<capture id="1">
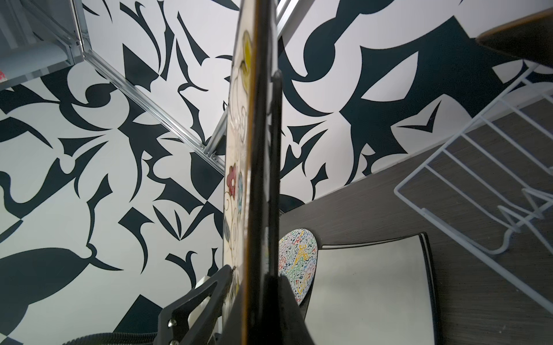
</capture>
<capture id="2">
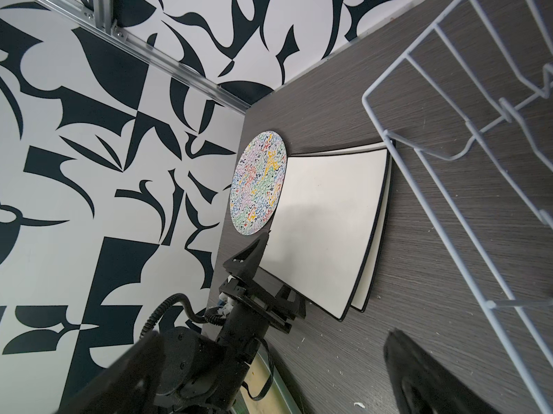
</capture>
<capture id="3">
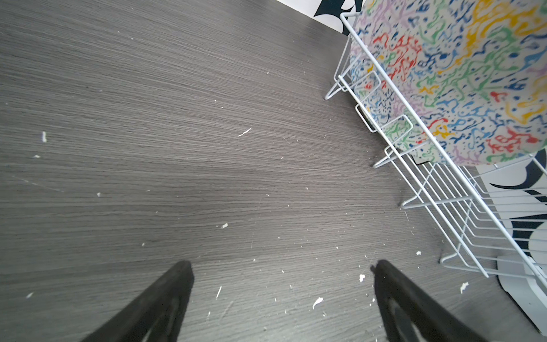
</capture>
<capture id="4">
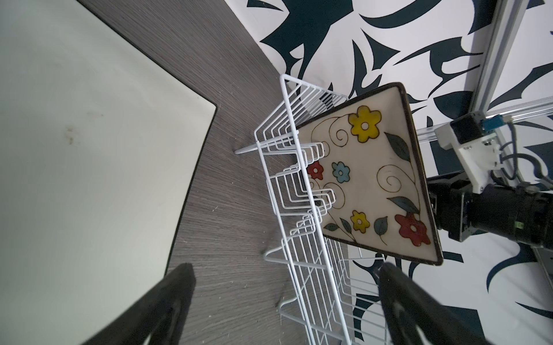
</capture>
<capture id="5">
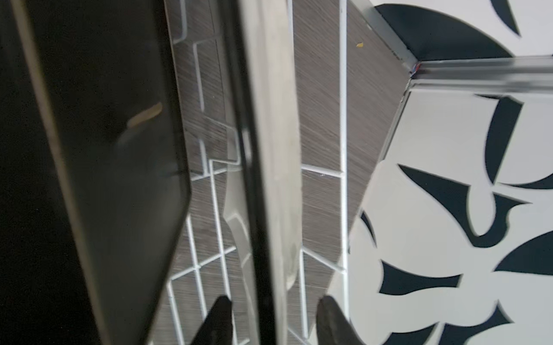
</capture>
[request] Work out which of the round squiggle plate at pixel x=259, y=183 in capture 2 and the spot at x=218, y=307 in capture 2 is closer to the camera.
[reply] spot at x=218, y=307 in capture 2
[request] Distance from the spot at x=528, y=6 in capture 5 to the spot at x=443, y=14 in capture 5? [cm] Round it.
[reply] 8
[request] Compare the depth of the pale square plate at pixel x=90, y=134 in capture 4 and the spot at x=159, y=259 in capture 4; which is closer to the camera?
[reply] pale square plate at pixel x=90, y=134 in capture 4
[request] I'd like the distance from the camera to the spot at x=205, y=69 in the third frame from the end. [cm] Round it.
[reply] 27
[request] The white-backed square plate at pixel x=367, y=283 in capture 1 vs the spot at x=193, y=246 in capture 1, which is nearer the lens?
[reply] white-backed square plate at pixel x=367, y=283 in capture 1
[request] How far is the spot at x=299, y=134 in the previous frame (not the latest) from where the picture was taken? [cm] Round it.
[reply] 37
